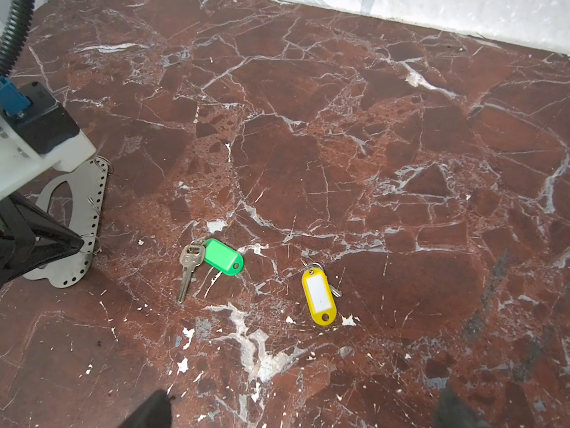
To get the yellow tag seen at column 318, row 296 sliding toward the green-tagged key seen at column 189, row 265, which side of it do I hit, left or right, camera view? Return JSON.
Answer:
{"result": "right"}
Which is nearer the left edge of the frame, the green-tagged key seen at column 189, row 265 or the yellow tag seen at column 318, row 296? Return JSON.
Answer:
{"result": "the green-tagged key"}
